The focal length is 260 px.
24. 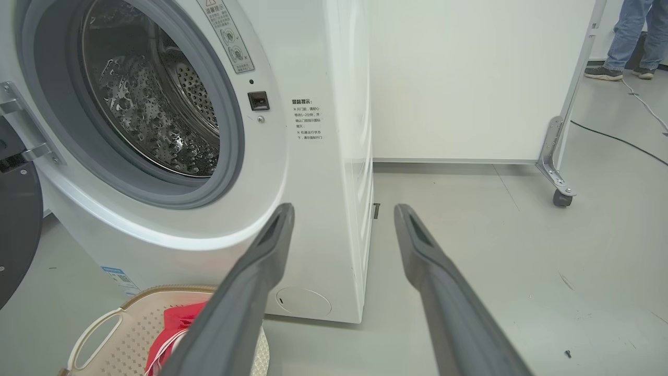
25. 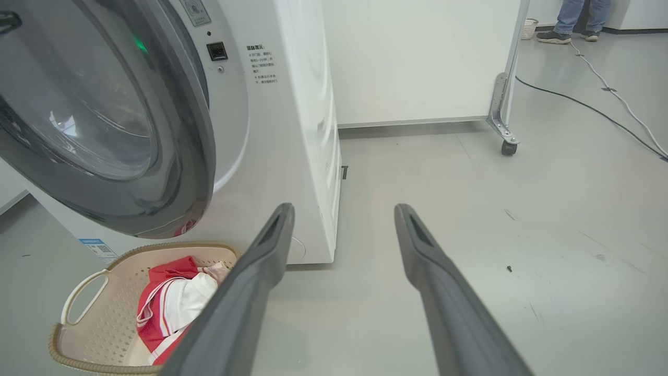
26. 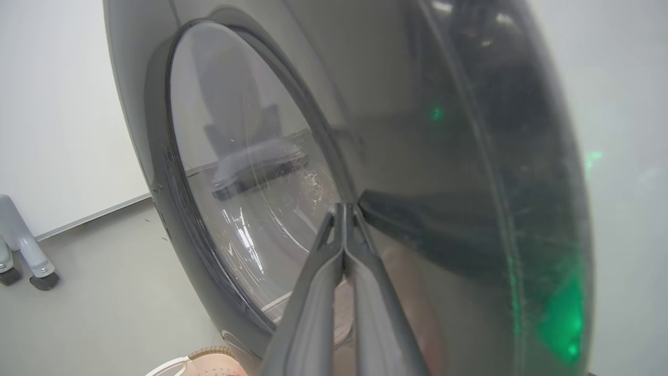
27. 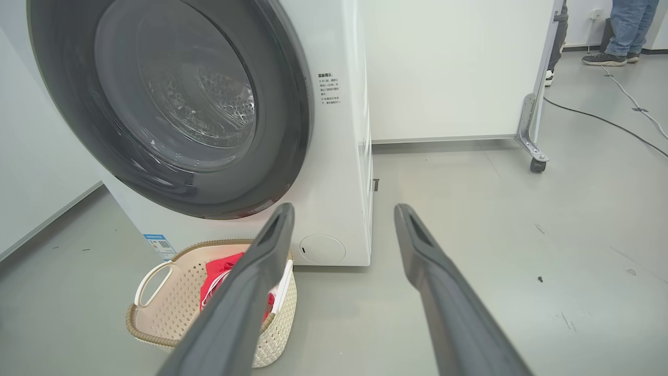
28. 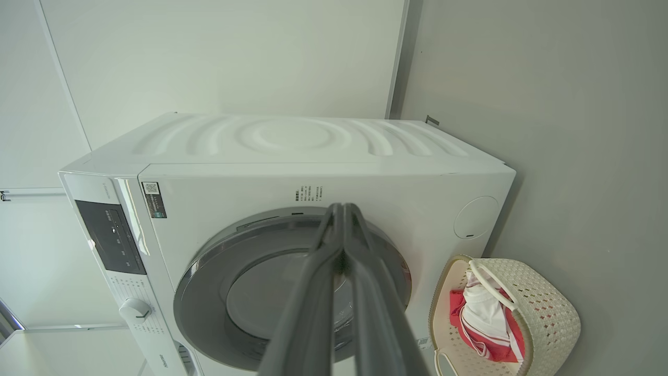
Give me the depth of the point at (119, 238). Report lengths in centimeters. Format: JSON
{"answer_cm": 43.9}

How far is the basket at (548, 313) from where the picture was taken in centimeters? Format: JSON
{"answer_cm": 40.5}

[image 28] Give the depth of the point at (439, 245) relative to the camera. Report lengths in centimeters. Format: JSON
{"answer_cm": 53.9}

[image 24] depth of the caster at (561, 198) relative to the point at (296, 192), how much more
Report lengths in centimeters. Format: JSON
{"answer_cm": 42.7}

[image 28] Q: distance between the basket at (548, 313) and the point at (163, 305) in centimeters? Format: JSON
{"answer_cm": 71.1}

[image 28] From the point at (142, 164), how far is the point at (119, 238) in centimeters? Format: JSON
{"answer_cm": 13.9}

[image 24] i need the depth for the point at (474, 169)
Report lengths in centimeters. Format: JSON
{"answer_cm": 103.7}

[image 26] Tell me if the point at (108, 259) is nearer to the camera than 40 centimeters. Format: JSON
{"answer": false}

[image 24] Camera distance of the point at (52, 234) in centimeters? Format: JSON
{"answer_cm": 97.2}

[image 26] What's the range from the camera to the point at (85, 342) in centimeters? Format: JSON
{"answer_cm": 56.4}

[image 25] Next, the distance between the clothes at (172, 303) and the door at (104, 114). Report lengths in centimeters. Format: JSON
{"answer_cm": 33.8}

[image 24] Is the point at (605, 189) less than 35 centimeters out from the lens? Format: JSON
{"answer": false}

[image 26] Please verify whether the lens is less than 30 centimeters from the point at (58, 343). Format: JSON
{"answer": false}

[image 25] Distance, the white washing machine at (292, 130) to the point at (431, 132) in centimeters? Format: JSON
{"answer_cm": 89.7}

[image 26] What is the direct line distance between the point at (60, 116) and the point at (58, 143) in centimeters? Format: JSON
{"answer_cm": 8.2}

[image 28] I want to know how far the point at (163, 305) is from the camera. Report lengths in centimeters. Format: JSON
{"answer_cm": 51.6}

